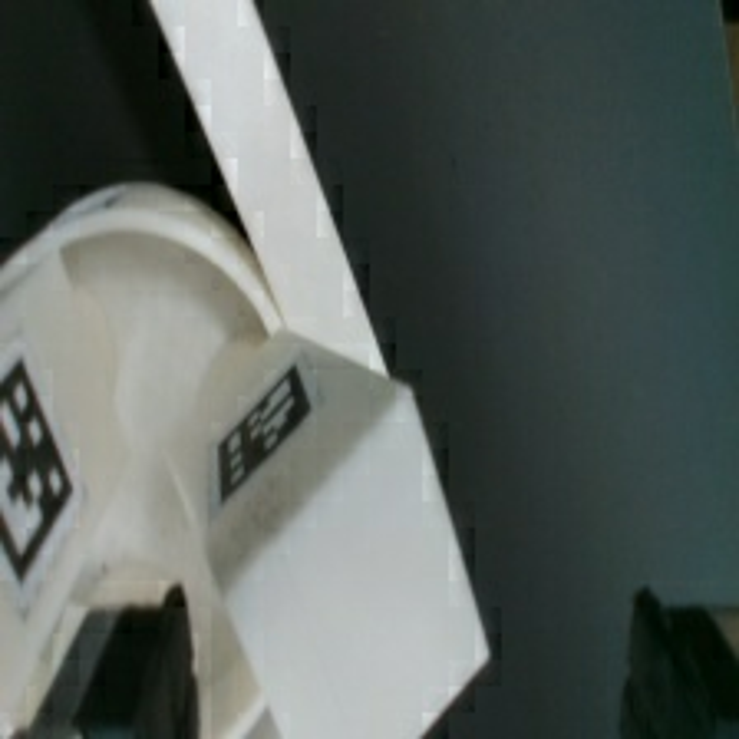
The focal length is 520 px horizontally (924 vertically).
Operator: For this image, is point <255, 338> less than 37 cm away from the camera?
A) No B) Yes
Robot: B
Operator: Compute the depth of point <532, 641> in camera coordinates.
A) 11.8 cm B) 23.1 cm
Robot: B
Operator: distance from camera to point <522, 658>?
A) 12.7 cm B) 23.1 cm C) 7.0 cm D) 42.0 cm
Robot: B
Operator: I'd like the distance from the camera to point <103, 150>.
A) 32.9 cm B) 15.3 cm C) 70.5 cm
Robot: B
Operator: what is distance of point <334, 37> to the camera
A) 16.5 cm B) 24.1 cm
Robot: A
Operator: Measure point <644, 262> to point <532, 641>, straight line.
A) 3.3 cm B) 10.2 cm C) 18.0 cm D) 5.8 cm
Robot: B
